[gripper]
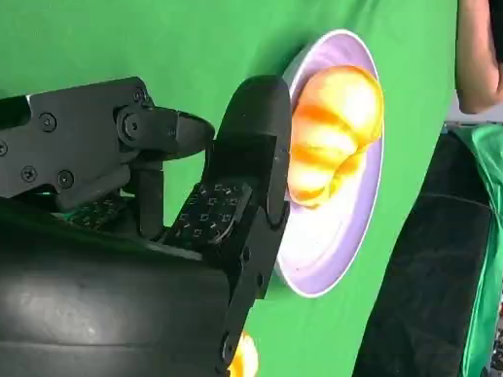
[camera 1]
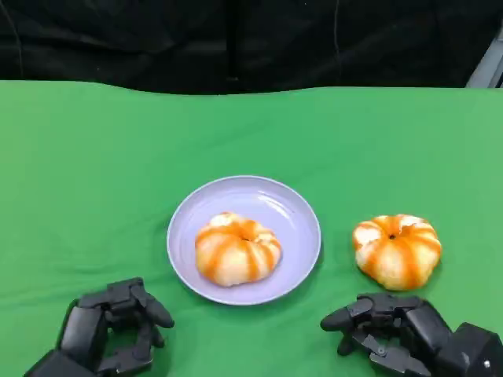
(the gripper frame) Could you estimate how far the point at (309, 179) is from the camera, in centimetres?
23 cm.
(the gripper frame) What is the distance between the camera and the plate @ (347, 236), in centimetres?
33 cm.
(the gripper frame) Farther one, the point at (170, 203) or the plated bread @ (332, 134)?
The plated bread @ (332, 134).
